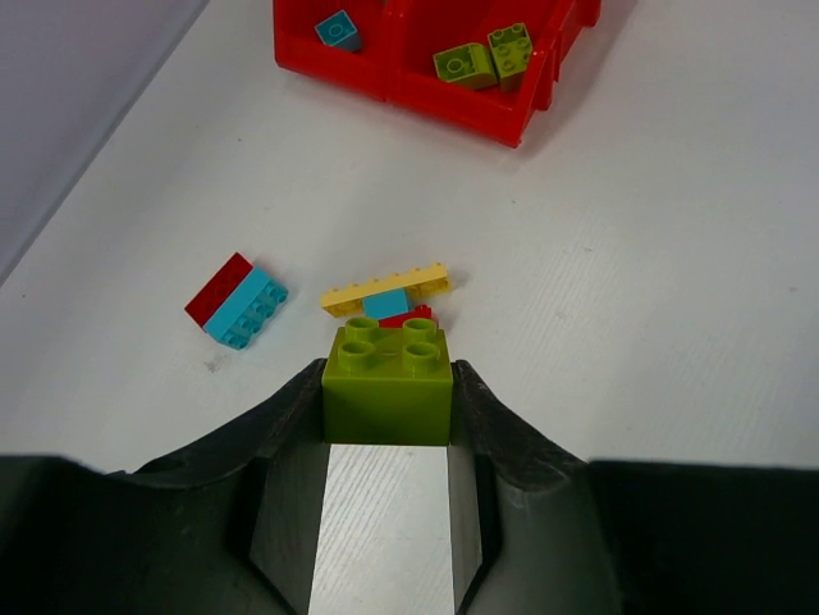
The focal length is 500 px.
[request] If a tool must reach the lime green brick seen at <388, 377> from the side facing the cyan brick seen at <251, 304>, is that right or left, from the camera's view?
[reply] left
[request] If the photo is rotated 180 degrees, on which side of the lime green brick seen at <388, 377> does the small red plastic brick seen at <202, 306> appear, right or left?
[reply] right
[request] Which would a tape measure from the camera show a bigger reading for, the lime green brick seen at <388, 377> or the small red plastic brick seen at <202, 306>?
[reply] the small red plastic brick
